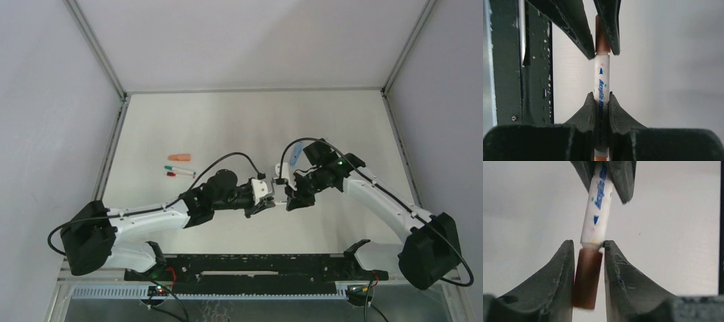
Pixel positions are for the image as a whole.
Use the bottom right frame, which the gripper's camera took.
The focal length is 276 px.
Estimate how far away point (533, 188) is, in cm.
31.7
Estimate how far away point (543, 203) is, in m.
0.31
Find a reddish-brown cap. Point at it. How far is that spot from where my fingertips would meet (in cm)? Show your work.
Where the fingertips would meet: at (589, 244), depth ≈ 14.9 cm
Reddish-brown cap: at (587, 278), depth ≈ 13.4 cm
Ahead = object depth − fingertip depth = 13.4 − 14.9 = -1.5 cm
Right of the fingertips ≈ -0.1 cm
Down from the fingertips ≈ 1.5 cm
Straight-line distance = √(ahead² + right² + down²) = √((-1.5)² + (-0.1)² + 1.5²) = 2.1 cm
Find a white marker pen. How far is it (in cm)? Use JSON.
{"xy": [598, 201], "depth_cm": 14.8}
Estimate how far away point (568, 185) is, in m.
0.32
